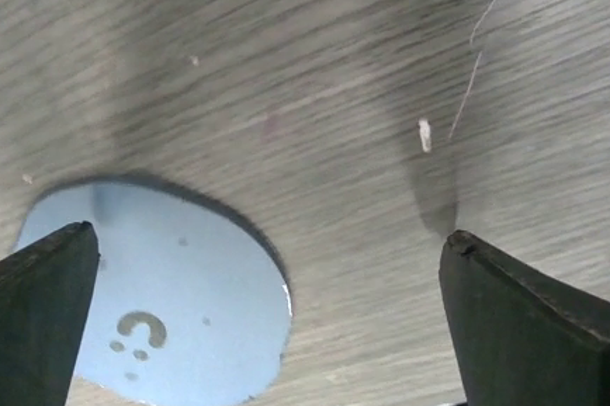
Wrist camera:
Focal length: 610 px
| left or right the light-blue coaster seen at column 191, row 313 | left |
